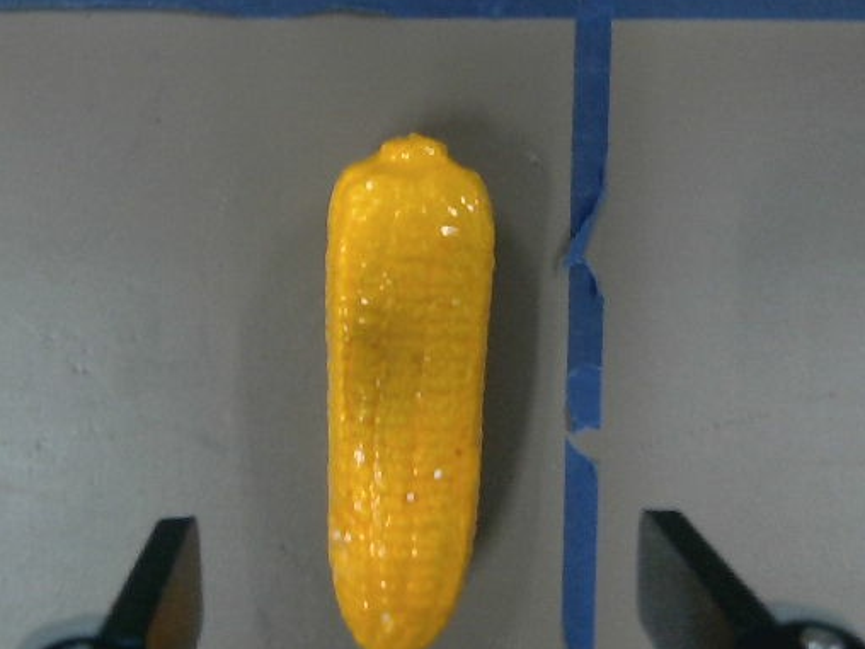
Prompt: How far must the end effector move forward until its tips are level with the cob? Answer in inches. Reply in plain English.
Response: Something like 1 inch.

